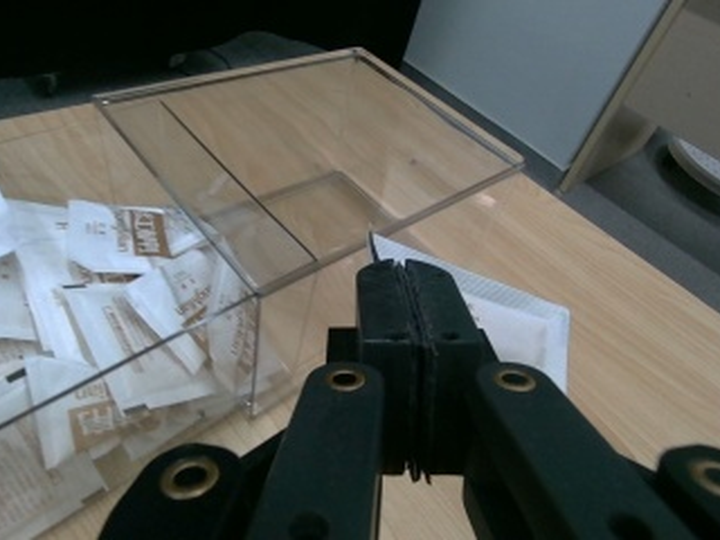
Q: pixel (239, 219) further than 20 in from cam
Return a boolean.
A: False
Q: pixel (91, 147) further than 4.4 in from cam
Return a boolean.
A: True
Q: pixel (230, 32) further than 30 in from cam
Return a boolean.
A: True
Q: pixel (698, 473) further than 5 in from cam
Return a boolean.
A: False
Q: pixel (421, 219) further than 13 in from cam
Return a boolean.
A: False
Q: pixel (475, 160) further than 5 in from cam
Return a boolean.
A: True
